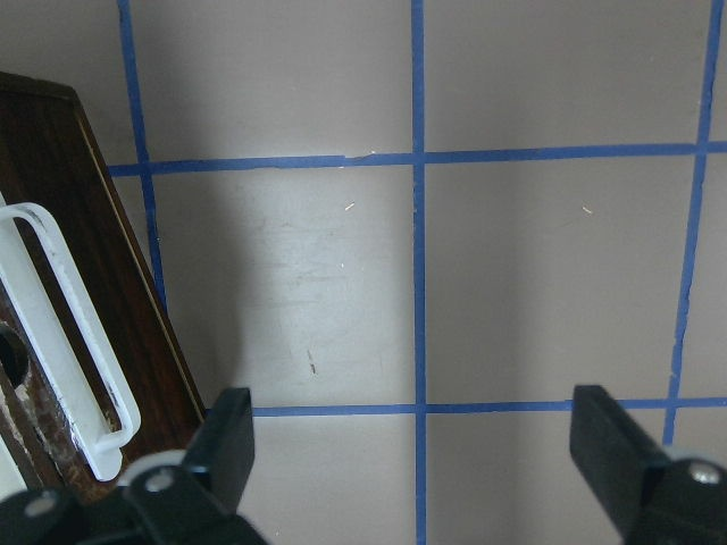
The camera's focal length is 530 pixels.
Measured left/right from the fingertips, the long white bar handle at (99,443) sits 191mm left.
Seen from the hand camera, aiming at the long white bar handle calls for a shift down.
